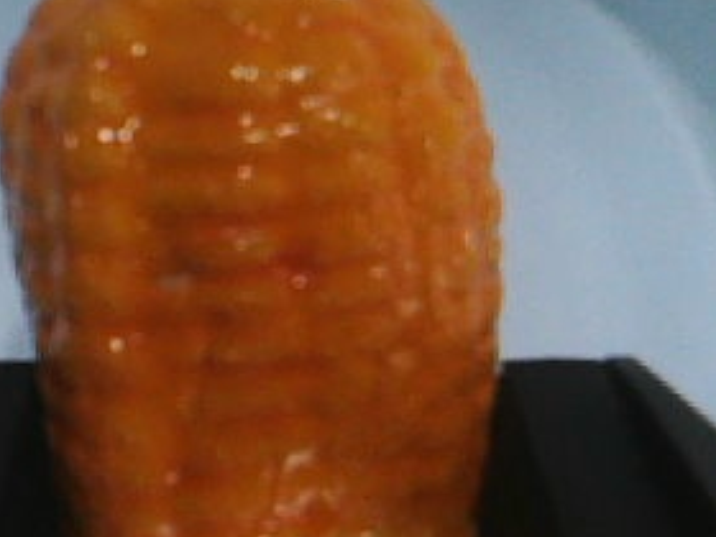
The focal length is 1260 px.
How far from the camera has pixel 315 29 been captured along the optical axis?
0.099 metres

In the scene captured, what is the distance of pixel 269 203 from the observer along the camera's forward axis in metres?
0.098

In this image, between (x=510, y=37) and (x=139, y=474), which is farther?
(x=510, y=37)

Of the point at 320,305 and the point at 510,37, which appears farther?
the point at 510,37

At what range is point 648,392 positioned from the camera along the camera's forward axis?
0.356 ft

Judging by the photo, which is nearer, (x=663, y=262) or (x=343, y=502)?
(x=343, y=502)

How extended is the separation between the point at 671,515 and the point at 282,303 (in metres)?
0.032

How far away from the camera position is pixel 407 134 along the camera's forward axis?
0.103 m

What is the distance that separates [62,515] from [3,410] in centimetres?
1.1

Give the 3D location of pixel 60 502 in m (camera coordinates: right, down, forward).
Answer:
(-0.025, 0.020, 0.108)

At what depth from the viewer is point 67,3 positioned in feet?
0.327

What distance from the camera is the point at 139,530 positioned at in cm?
10.3

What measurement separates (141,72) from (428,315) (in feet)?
0.102

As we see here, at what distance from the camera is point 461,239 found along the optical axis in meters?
0.108

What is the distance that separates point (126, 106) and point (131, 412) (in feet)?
0.080

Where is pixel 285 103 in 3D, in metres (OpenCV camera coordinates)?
(-0.006, -0.013, 0.097)

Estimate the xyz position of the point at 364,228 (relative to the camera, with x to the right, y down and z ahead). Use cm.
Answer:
(0.1, -0.3, 10.1)

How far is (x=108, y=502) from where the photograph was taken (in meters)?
0.103

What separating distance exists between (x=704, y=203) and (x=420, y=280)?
0.411 feet

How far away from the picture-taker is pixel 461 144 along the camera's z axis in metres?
0.160
